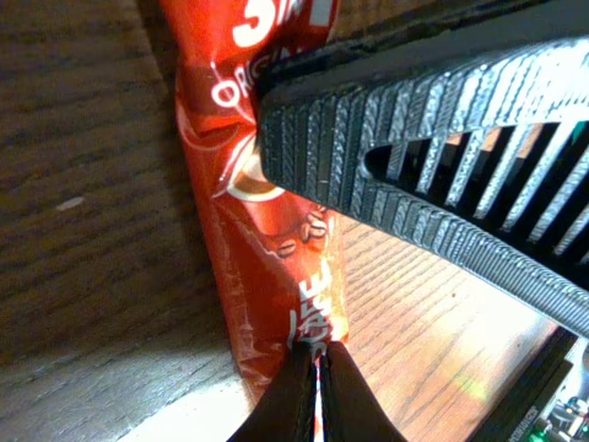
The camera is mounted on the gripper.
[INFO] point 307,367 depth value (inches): 3.1
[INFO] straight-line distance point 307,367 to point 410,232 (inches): 1.4
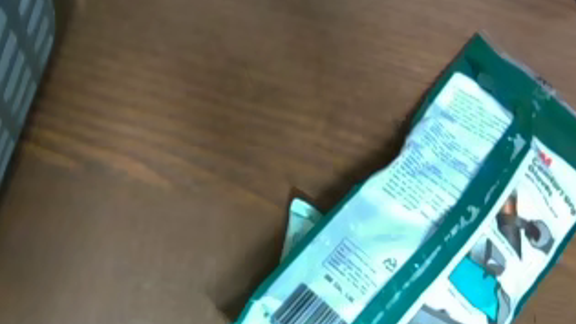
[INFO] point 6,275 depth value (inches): 14.1
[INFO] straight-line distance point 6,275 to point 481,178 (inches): 12.1
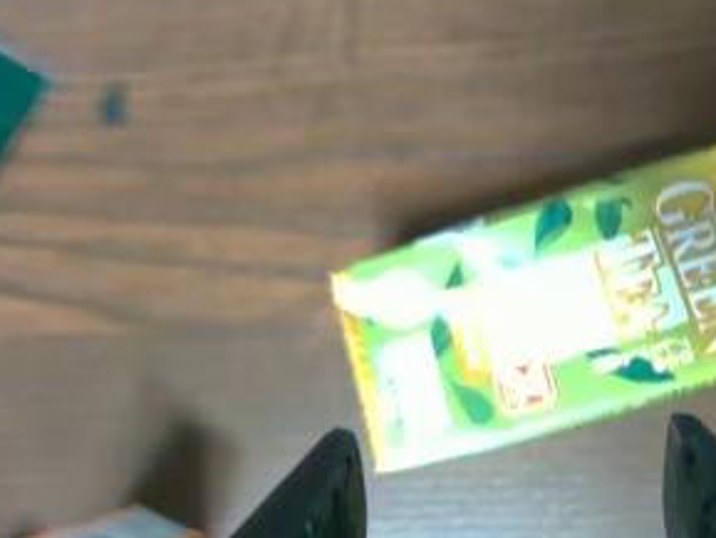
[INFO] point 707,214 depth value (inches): 7.3
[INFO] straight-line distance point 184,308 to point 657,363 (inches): 6.1
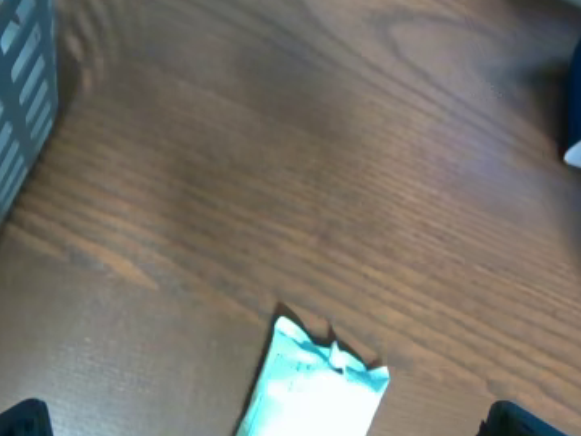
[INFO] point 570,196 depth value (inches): 17.2
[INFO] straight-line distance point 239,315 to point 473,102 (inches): 10.0
